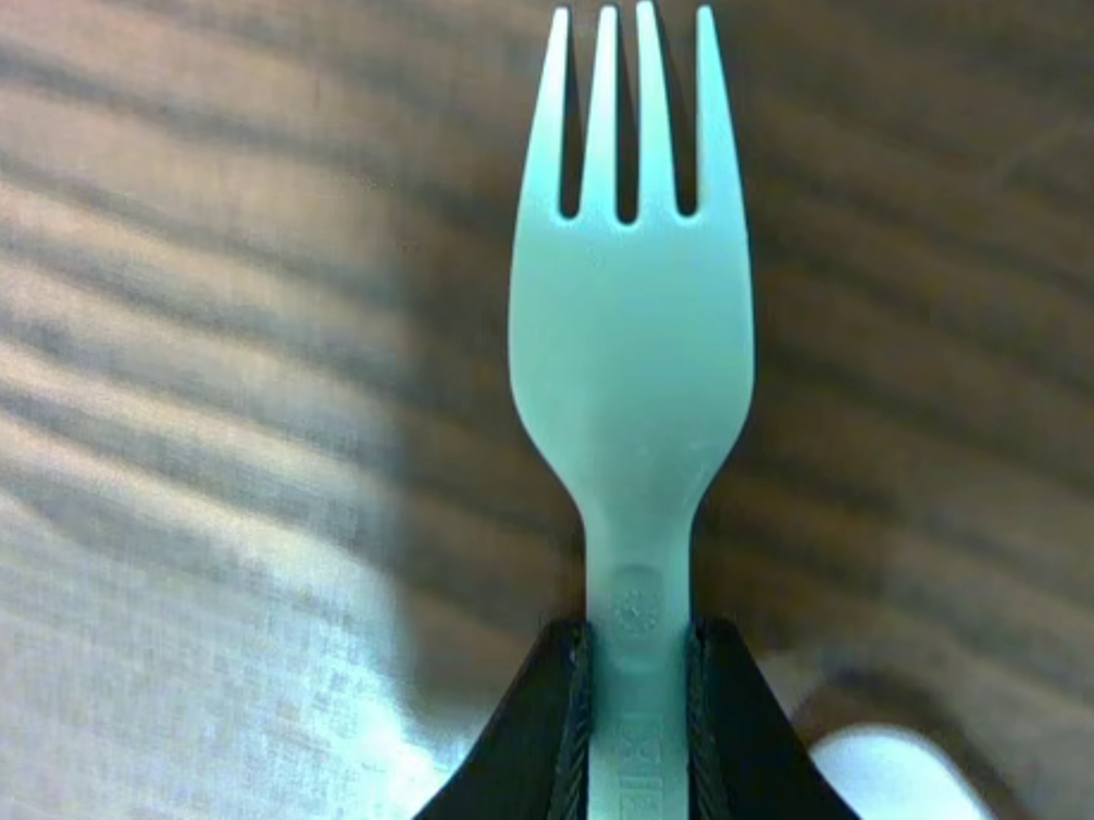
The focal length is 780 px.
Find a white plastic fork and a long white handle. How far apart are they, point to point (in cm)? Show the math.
White plastic fork: pixel (632, 292), depth ≈ 8.4 cm
Long white handle: pixel (637, 558), depth ≈ 8.7 cm
Gap in the image plane ≈ 2.9 cm
Depth gap = 8.7 − 8.4 = 0.3 cm
Straight-line distance = √(gap in the image plane² + depth gap²) = √(2.9² + 0.3²) = 2.9 cm
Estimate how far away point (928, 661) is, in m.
0.096
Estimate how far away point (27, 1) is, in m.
0.086
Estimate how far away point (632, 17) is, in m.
0.083
